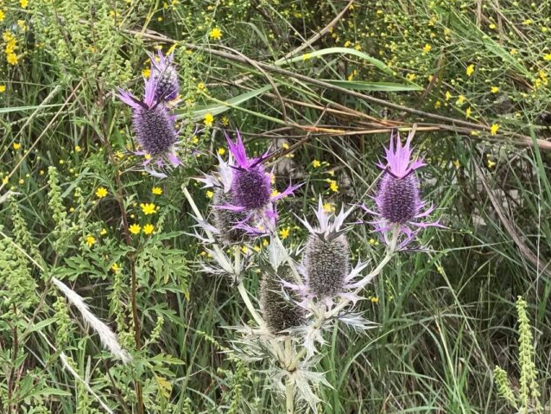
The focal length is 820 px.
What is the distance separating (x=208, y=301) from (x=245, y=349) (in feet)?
2.56

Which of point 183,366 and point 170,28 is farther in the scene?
point 170,28

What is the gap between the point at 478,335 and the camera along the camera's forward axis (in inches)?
97.7

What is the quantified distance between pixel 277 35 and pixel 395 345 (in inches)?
56.9

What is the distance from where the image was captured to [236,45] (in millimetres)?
3195

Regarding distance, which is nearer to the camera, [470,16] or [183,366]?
[183,366]

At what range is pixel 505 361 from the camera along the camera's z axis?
96.6 inches

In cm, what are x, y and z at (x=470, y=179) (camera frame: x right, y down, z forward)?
(68, -10, 283)

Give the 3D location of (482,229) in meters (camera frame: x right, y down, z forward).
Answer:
(0.71, 0.08, 2.79)

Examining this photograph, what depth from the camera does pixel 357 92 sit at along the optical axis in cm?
305

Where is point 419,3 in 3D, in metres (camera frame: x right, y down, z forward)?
(0.50, -0.70, 2.81)

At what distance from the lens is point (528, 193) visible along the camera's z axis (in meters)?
2.83

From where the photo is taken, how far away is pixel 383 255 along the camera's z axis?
2524 mm

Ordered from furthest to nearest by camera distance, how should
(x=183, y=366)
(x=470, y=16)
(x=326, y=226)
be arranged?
(x=470, y=16), (x=183, y=366), (x=326, y=226)

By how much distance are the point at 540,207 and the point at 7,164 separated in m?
1.77

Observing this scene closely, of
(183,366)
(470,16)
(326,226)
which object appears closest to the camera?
(326,226)

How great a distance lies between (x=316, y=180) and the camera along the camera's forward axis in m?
2.82

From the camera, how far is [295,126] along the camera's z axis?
2626 millimetres

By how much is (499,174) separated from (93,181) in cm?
146

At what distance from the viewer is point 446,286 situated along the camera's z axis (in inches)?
101

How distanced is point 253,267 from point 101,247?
346 millimetres

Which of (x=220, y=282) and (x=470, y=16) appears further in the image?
(x=470, y=16)

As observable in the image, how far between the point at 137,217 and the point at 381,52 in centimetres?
103
